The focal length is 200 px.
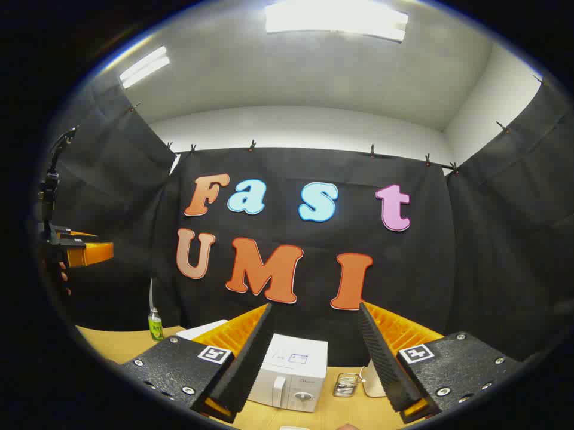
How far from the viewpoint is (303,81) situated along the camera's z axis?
1616 millimetres

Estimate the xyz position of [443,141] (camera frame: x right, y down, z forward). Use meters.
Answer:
(1.839, -1.053, 1.545)

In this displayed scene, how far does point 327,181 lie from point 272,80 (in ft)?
5.856

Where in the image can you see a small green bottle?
(155, 324)

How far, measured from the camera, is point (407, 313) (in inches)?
23.12

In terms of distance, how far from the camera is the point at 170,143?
1.294 meters

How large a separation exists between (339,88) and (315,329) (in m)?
2.383

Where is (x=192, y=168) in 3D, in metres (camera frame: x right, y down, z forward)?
(-0.653, -0.359, 1.150)

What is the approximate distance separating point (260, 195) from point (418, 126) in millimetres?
2175

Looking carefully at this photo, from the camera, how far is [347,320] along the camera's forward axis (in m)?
0.645

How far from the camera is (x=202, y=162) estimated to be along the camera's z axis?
3.808ft

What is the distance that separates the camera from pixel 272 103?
2.034 m

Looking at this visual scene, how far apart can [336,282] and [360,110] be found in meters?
2.191

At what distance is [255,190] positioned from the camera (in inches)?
38.09

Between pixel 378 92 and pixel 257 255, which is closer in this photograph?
pixel 257 255

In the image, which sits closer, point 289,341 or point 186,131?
point 289,341

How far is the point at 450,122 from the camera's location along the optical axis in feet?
4.533
